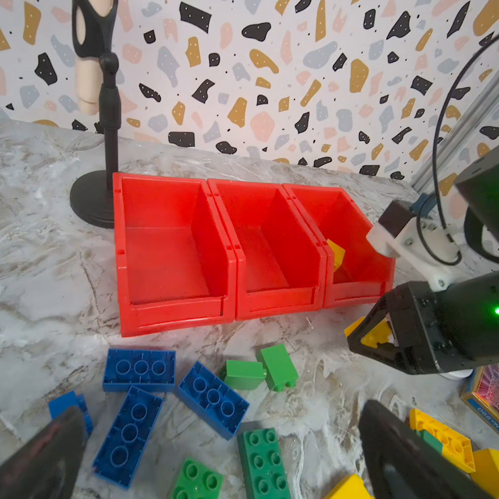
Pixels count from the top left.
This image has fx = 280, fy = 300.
the location of the small green brick near (243, 375) relative to the blue lego near (205, 394), in camera left/right, up/down, forward/back: 0.04m right, 0.01m up and 0.01m forward
With respect to the fingertips, the green lego near (263, 472) shows up on the right side of the frame.
Looking at the image, the small green brick near (243, 375) is positioned relative to the green lego near (263, 472) in this vertical direction: up.
